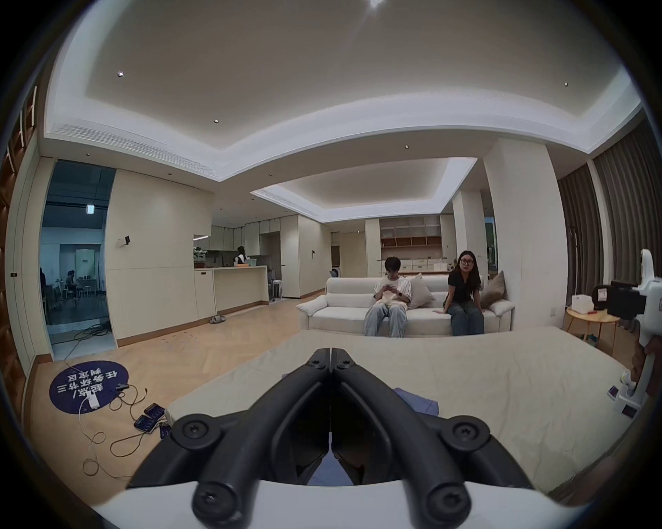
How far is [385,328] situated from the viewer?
2.01 m

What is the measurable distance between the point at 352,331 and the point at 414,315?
74.4 cm

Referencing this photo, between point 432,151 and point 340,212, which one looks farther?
point 340,212

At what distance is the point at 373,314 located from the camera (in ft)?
6.58

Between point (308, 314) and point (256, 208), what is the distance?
10.582 ft

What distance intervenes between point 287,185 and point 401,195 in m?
2.84

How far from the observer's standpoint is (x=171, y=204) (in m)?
2.30

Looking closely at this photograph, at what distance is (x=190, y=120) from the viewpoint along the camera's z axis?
58.38 inches

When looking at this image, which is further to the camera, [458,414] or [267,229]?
[267,229]

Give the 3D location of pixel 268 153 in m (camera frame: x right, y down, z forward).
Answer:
(-0.841, -1.502, 2.310)

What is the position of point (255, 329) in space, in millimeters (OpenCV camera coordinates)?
(-1157, 1005, 2793)

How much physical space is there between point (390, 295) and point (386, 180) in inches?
102.26

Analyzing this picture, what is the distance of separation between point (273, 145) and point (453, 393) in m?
2.97

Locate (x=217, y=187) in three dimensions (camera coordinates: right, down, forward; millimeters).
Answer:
(-1966, -1333, 2896)

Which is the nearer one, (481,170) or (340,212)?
(481,170)

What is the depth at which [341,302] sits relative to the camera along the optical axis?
285.7 cm

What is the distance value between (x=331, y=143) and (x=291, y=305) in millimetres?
3690

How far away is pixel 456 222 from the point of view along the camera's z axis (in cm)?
389.3

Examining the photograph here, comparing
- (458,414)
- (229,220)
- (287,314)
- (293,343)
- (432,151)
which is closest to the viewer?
(458,414)

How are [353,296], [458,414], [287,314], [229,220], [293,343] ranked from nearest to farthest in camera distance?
[458,414] < [293,343] < [353,296] < [287,314] < [229,220]

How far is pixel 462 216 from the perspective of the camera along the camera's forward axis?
3.44 metres

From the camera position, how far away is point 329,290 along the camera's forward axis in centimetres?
301.5

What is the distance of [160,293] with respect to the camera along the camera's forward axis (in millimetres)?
2138
